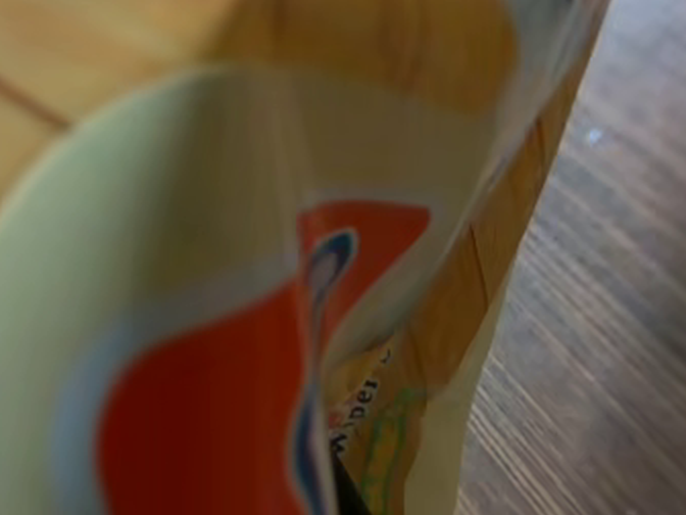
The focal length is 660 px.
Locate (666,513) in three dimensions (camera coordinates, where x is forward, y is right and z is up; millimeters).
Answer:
(143, 64, -51)

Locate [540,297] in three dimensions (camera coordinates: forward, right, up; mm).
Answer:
(156, 43, -9)

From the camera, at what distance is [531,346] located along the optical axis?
6.23 inches

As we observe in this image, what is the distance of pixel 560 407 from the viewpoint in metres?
0.155

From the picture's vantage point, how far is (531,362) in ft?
0.521

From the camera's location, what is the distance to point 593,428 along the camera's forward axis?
0.151m

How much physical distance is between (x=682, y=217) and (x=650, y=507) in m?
0.059

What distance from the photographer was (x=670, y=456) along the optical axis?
141mm

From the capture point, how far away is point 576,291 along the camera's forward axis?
150 millimetres

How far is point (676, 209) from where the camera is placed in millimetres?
134

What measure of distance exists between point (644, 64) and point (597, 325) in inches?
2.11

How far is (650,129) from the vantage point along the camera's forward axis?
13.6 cm

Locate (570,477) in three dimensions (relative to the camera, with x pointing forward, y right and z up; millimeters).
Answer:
(156, 49, -48)

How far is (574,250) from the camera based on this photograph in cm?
14.9
